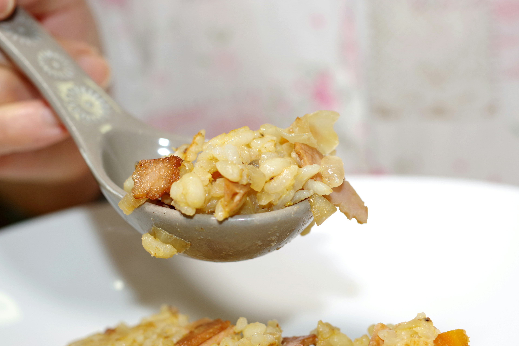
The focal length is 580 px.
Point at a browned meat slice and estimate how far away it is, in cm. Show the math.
Pixel: (155, 177)
Endpoints: (132, 193), (181, 159)
Size in pixels = sqrt((181 - 132)^2 + (193 - 159)^2) = 60 px
Real size: about 1.5 cm
Distance = focal length * real size / size in pixels = 580 * 1.5 / 60 = 14.5 cm
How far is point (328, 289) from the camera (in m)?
0.200
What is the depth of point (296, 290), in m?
0.203
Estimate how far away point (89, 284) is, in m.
0.212
